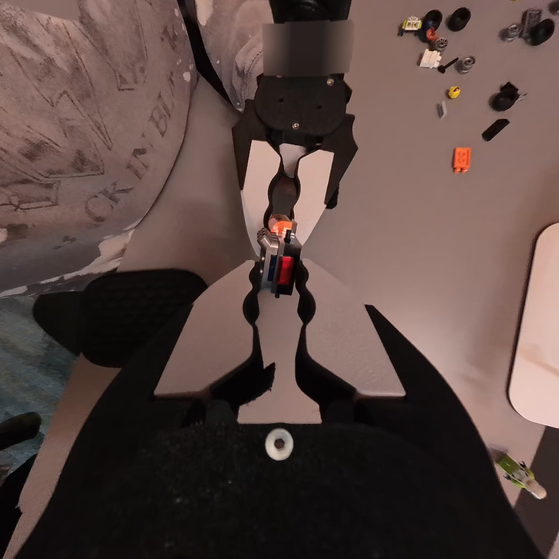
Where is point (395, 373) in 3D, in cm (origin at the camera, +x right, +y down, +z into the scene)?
(3.4, 2.7, 6.8)

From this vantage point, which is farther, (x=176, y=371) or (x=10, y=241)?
(x=10, y=241)

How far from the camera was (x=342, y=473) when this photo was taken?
0.148ft

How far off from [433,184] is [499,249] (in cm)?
10.8

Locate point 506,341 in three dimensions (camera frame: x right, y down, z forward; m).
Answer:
(0.262, 0.072, 0.270)

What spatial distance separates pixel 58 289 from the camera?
13.29 inches

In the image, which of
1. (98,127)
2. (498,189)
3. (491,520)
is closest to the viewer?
(491,520)

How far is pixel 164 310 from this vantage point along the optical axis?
0.303 meters

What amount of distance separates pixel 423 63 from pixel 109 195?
1.334 ft

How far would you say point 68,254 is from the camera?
0.879ft

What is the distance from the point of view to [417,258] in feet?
0.942

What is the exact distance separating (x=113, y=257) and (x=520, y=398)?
1.780 ft

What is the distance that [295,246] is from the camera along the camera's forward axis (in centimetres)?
13.6

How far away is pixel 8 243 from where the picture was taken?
197mm

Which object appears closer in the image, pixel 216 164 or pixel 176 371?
pixel 176 371

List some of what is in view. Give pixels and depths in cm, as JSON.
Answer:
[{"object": "orange plate", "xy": [462, 159], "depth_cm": 28.2}]

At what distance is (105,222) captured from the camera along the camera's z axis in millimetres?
271

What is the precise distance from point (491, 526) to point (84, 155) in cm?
31.7
